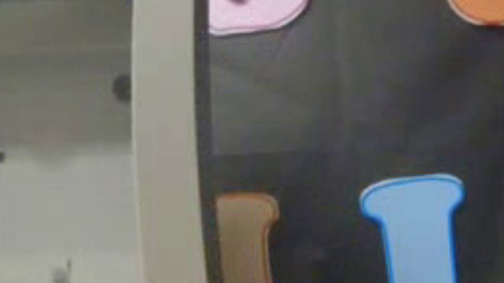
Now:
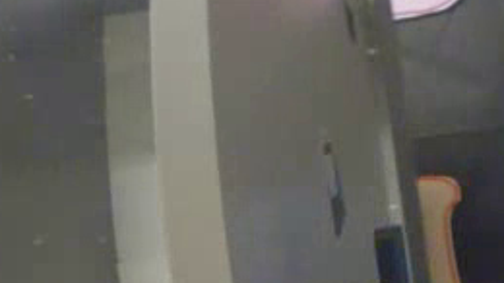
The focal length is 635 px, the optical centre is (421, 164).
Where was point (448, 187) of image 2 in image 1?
[267, 204]
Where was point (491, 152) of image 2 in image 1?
[311, 172]
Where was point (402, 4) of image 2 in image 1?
[236, 19]
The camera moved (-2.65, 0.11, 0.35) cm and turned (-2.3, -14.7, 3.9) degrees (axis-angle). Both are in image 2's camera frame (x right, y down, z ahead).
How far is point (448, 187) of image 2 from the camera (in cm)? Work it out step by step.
Same point in image 1: (267, 204)
Lens distortion: too large to triangulate
Depth ≈ 92.3 cm
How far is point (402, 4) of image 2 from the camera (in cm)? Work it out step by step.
Same point in image 1: (236, 19)
Lens distortion: too large to triangulate
Depth ≈ 93.4 cm
